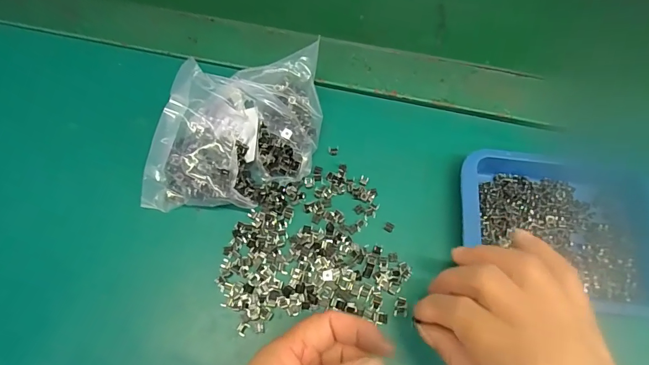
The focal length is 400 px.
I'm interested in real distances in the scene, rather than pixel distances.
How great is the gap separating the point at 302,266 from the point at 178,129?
0.136 metres

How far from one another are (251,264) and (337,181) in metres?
0.094

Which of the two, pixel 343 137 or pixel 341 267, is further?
pixel 343 137

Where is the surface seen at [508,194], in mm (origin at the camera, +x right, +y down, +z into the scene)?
(150, 10, 323)

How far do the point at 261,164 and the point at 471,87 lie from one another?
0.657 feet

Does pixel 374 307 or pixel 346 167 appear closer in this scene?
pixel 374 307

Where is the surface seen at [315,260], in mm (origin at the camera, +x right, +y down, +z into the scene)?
(-6, 58, 298)

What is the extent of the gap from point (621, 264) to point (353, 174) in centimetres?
21.4

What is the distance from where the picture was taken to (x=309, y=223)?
0.310m

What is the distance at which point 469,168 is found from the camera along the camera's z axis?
313 millimetres

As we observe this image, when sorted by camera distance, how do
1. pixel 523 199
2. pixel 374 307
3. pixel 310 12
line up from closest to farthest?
pixel 374 307, pixel 523 199, pixel 310 12

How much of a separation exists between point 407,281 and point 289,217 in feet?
0.333

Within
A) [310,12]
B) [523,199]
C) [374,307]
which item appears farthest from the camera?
[310,12]

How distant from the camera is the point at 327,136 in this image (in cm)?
34.1

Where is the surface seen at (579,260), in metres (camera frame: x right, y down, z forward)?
(0.195, 0.060, 0.305)

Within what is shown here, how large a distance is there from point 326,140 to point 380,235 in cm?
9.2

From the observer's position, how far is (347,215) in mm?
315

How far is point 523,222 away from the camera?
312 mm

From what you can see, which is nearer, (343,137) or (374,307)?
(374,307)

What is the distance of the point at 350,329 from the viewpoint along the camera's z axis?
0.241 metres

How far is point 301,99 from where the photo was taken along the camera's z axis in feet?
1.080

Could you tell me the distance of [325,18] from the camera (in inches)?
45.78

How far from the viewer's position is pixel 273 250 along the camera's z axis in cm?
29.9
